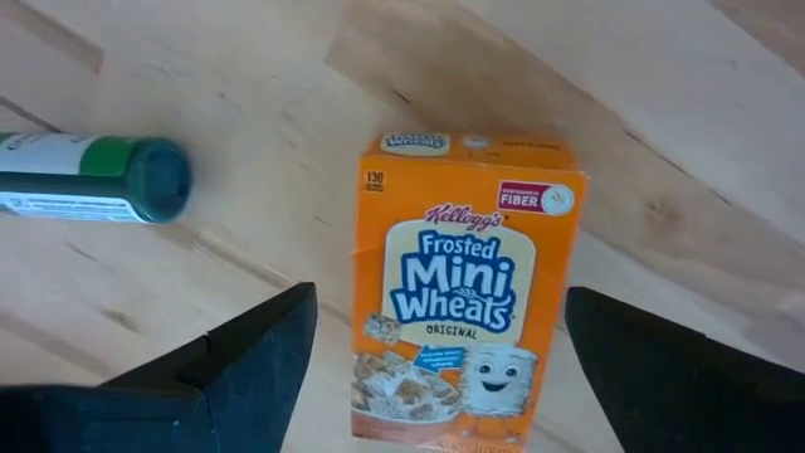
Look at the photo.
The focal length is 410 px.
Prompt: If a printed copy of the photo were rotated by 180 degrees once, where would the green bottle at pixel (73,176) be, right or left?
Response: right

Prompt: When packing items in order from the camera's right side to its left side, would the gripper be packed before the green bottle at pixel (73,176)?
Response: yes

